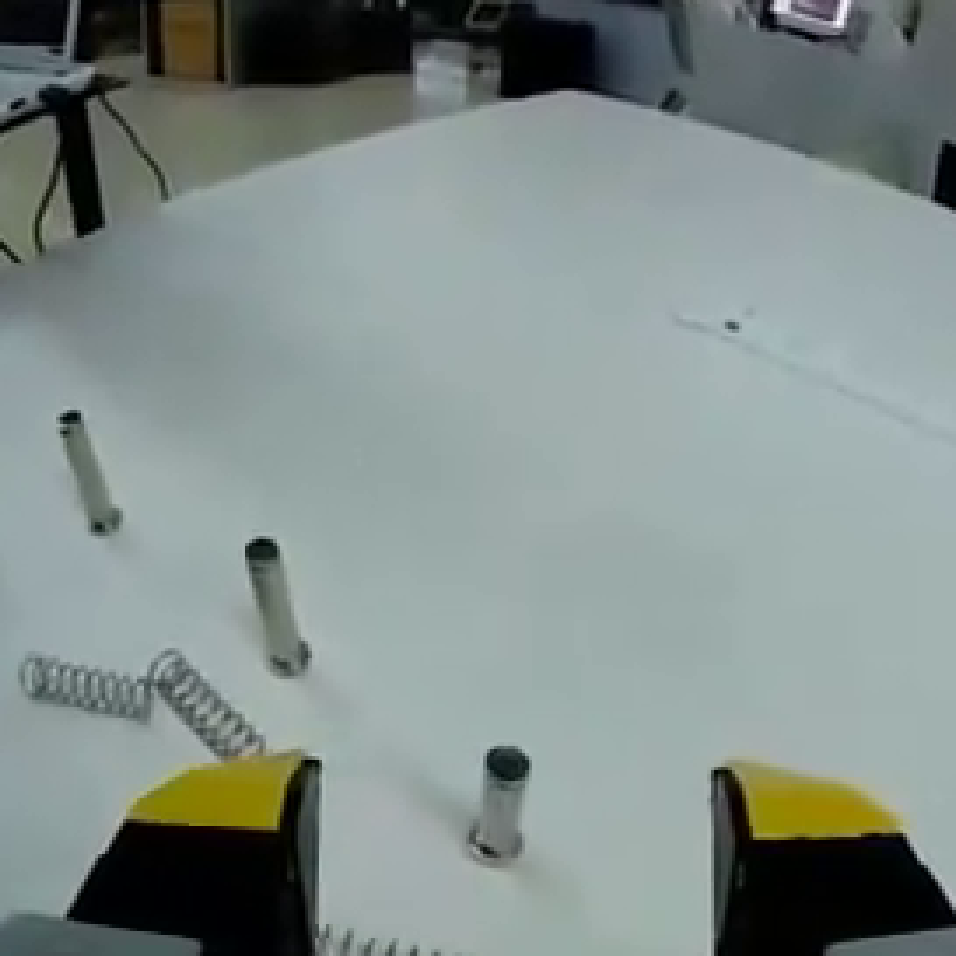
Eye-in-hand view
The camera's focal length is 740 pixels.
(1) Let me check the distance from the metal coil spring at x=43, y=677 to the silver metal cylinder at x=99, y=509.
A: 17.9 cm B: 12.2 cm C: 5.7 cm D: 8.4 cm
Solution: D: 8.4 cm
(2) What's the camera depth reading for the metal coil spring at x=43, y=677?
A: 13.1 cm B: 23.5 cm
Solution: B: 23.5 cm
